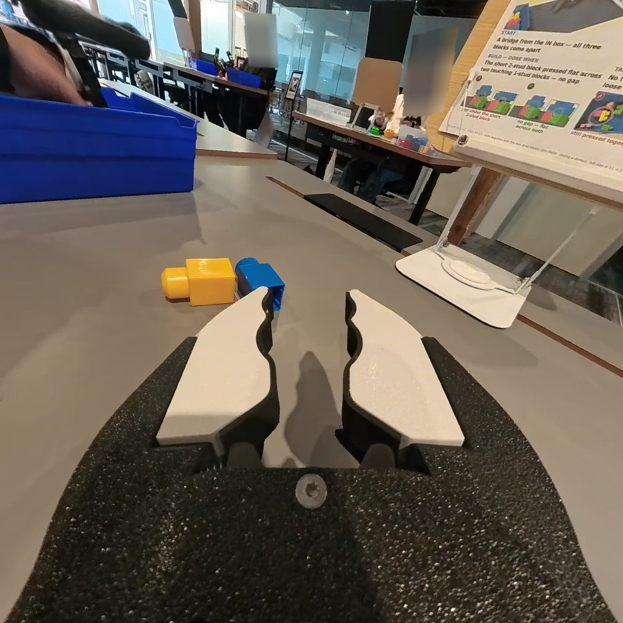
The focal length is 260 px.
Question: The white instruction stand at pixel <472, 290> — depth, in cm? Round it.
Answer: About 38 cm.

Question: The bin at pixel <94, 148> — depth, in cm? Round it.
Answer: About 32 cm.

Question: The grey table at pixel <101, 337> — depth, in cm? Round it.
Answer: About 19 cm.

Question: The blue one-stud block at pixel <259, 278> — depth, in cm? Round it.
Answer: About 24 cm.

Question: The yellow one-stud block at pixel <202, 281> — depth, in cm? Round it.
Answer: About 22 cm.

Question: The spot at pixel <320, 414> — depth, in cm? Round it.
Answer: About 18 cm.

